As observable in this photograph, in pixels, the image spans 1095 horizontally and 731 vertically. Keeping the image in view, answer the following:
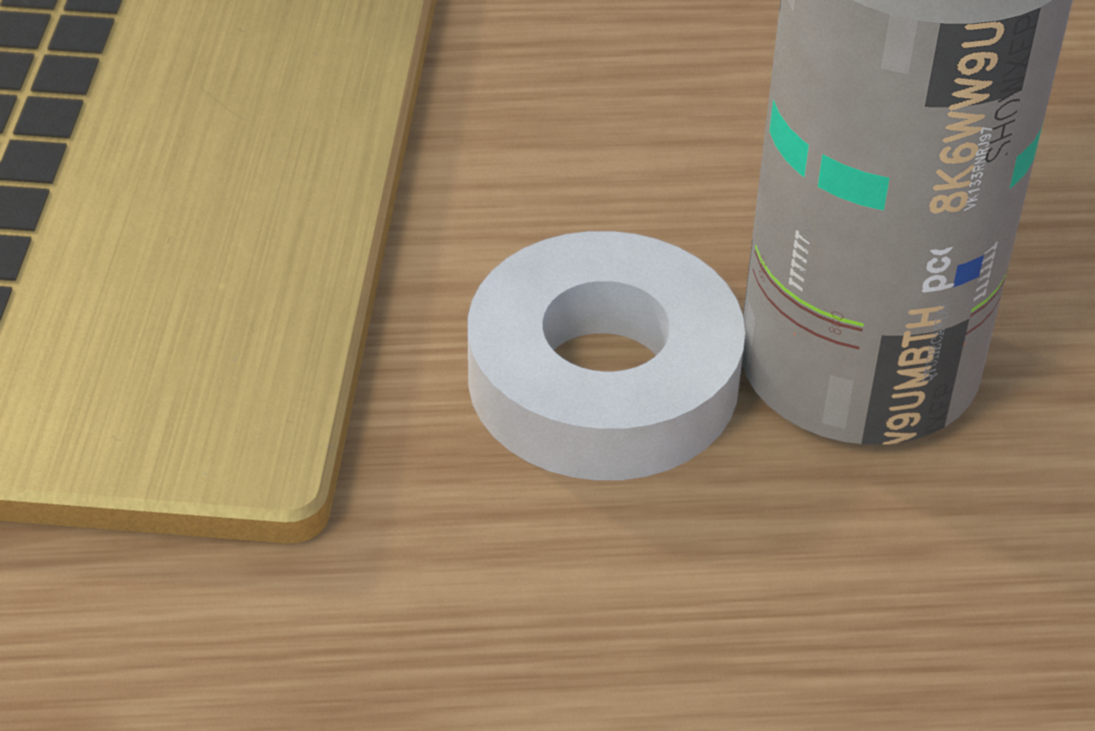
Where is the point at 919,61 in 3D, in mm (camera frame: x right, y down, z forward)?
(76, -62, 429)

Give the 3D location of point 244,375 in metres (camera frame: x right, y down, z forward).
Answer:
(-0.075, 0.002, 0.518)

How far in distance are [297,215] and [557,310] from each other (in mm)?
79

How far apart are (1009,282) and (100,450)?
24.4cm

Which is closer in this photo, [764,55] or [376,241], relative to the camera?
[376,241]

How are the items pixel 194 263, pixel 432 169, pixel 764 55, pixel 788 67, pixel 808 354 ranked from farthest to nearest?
pixel 764 55
pixel 432 169
pixel 194 263
pixel 808 354
pixel 788 67

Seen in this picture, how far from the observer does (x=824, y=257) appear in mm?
476

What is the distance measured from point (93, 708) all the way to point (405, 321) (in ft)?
0.451

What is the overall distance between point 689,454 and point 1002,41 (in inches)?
5.41

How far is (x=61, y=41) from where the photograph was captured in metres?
0.607

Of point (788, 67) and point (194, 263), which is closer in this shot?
point (788, 67)

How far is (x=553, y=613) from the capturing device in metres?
0.484

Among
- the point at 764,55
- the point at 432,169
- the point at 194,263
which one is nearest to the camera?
the point at 194,263

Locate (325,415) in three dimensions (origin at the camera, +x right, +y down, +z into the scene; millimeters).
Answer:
(-54, 12, 509)

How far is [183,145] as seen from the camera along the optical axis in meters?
0.578

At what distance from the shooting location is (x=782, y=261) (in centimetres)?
48.8

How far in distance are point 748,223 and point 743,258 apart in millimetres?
14

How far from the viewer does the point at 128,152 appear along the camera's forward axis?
0.575 meters

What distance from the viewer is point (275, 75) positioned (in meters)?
0.600

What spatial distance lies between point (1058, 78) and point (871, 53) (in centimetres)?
21.2

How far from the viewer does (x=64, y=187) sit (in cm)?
56.5

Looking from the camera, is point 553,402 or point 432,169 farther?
point 432,169

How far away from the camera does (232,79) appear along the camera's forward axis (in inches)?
23.55
